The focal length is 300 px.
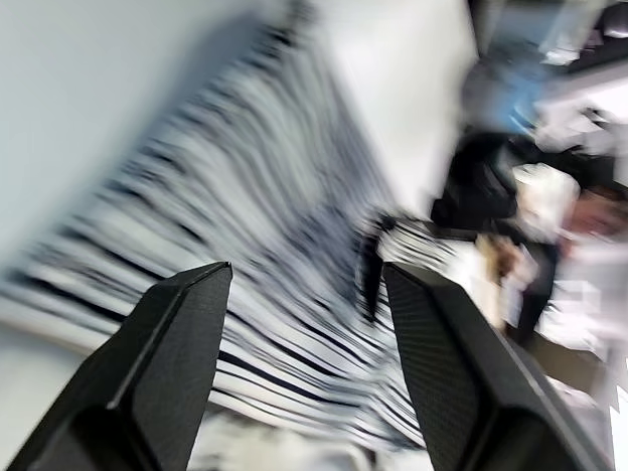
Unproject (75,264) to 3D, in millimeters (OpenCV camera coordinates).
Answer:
(-85, 10, 108)

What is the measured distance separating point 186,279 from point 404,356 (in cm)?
6.4

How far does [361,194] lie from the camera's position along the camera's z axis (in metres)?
0.29

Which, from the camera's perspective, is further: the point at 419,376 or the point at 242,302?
the point at 242,302

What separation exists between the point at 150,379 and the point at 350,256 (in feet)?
0.72

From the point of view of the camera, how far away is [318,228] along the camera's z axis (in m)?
0.23

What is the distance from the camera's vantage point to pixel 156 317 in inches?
2.48

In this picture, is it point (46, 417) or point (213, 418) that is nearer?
point (46, 417)

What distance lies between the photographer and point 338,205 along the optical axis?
0.850ft

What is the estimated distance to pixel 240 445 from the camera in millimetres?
156

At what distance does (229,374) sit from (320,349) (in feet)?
0.27

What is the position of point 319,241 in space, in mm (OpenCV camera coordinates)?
(4, 4, 233)

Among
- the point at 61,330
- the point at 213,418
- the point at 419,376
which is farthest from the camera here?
the point at 213,418

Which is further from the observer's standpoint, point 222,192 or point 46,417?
point 222,192

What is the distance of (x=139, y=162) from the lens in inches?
5.15

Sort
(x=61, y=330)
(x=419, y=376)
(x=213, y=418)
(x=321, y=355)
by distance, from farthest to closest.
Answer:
(x=321, y=355), (x=213, y=418), (x=61, y=330), (x=419, y=376)

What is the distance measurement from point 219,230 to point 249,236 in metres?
0.02

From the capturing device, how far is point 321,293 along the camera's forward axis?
22.9 centimetres

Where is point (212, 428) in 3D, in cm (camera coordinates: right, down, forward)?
(-5.0, 9.5, 14.5)

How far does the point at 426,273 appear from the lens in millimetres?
83

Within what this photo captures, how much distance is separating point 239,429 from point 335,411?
0.10 m

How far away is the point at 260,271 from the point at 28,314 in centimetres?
10.3

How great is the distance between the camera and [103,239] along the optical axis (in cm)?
11.6
